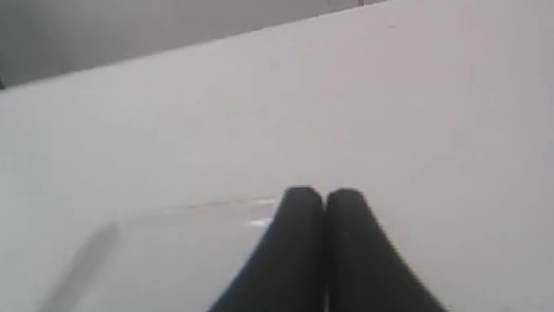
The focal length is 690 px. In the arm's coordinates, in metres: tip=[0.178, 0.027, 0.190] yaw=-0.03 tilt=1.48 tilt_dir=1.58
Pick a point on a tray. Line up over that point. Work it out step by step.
Tray: at (153, 295)
Spot straight below the gripper: below the picture
Gap right in the picture ≈ -0.182 m
Gap up in the picture ≈ 0.237 m
Picture right, in the arm's axes = (cos(yaw), sin(yaw)) = (cos(-0.03), sin(-0.03)) = (1.000, -0.030)
Picture up, in the arm's axes = (-sin(yaw), cos(yaw)) = (0.030, 1.000)
Move = gap right · picture right + gap up · picture up = -0.182 · (1.000, -0.030) + 0.237 · (0.030, 1.000) = (-0.175, 0.242) m
New position = tip + move = (0.178, 0.027) + (-0.175, 0.242) = (0.003, 0.269) m
Distance to move = √((-0.175)² + 0.242²) = 0.299 m
Already lined up (within 0.02 m)? 0.299 ≥ 0.02, so no
